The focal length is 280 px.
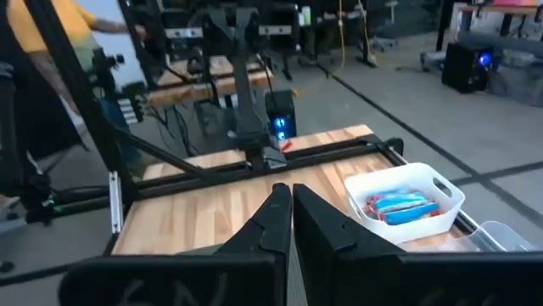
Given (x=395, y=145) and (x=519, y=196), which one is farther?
(x=519, y=196)

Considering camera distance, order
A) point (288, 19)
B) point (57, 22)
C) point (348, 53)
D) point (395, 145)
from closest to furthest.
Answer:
point (288, 19) → point (57, 22) → point (395, 145) → point (348, 53)

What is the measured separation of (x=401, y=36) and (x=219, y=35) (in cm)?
559.0

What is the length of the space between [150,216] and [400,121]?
2.689 m

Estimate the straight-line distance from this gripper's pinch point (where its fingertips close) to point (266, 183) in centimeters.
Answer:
65.4

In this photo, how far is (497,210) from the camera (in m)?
1.649

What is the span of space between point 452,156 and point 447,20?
293.6 cm

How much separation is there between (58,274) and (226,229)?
5.323 feet

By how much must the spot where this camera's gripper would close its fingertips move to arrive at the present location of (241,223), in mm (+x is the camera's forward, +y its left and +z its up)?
(530, 76, -149)

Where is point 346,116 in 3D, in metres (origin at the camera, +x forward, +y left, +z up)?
(3.035, -0.845, 0.382)

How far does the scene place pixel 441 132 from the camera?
250.5 cm

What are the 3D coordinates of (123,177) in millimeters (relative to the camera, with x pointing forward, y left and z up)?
(723, 386, -70)

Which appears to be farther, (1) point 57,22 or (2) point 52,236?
(2) point 52,236

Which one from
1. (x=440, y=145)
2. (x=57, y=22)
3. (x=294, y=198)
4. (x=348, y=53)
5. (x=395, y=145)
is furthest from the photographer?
(x=348, y=53)

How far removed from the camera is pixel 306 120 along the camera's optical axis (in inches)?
120.40

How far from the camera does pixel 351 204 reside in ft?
1.886

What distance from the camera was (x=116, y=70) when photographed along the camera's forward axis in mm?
1830

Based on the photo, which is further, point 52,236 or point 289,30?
point 52,236

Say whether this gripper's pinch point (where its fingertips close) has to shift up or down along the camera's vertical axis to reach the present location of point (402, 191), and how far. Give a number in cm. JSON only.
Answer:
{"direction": "down", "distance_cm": 7.3}

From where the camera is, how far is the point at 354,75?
4.247 m

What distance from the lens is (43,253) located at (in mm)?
1783

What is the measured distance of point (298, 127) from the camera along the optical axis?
9.648 feet

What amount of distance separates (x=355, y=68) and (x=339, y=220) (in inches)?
192.35

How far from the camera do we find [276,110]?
7.059 ft

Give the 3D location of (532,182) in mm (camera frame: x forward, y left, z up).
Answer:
(1813, -1745, -210)

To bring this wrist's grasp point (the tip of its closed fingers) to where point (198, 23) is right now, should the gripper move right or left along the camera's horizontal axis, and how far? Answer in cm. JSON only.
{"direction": "left", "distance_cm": 10.4}

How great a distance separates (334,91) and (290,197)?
151.06 inches
